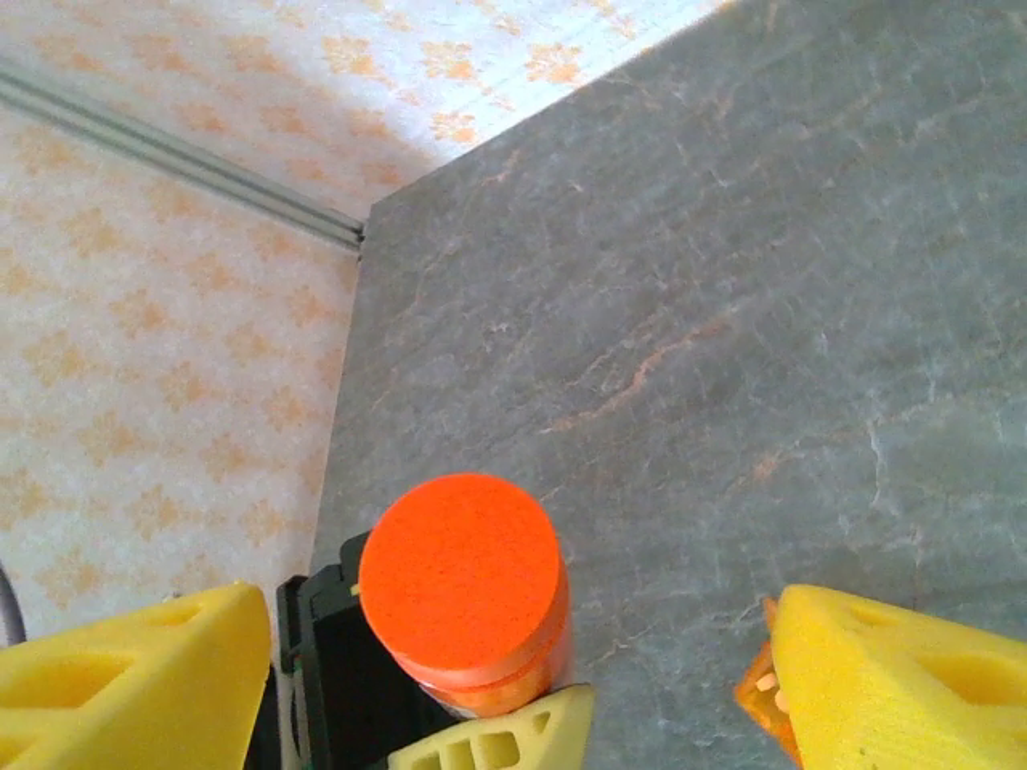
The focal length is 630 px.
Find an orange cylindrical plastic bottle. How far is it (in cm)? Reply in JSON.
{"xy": [466, 592], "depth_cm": 15.1}
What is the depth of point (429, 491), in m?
0.17
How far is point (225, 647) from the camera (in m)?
0.08
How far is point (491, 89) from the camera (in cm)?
59.1
